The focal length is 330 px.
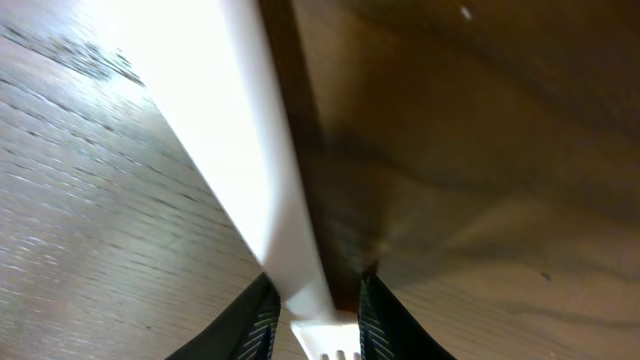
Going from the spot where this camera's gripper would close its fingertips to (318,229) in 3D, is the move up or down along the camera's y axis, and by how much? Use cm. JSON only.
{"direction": "up", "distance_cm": 2.2}

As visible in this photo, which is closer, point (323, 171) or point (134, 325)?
point (323, 171)

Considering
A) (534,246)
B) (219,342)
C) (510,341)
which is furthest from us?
(510,341)

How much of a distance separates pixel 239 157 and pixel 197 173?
1.1cm

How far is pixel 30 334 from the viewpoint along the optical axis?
129mm

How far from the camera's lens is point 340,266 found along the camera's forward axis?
0.09m

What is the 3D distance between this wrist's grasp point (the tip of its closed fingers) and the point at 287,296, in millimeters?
13

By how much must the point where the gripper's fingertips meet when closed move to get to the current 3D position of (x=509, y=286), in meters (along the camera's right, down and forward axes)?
(0.057, -0.003, 0.001)

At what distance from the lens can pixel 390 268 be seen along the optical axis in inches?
3.62

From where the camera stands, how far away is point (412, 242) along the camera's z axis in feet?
0.28

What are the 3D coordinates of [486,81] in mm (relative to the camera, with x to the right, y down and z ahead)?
(30, -17, 57)

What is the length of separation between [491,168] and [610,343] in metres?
0.10

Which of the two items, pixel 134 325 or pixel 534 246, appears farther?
pixel 134 325

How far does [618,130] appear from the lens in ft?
0.20

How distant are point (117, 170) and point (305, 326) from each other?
0.259 ft

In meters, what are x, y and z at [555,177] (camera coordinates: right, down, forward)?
(0.052, 0.000, 0.069)

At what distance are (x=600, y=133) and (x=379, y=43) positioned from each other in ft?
0.16

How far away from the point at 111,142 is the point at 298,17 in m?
0.05

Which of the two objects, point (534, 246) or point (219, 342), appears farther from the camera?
point (534, 246)

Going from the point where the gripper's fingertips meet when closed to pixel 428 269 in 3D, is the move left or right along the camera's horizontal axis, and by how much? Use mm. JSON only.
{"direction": "right", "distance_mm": 32}

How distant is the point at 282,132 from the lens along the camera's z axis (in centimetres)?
6.5

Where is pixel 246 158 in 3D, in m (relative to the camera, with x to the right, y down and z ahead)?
(-0.015, -0.004, 0.069)

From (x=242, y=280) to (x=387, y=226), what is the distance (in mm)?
48

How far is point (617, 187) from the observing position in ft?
0.23

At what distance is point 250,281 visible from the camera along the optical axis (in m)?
0.10

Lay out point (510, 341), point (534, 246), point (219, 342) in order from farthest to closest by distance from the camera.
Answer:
point (510, 341) > point (534, 246) > point (219, 342)

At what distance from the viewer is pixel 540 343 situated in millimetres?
117
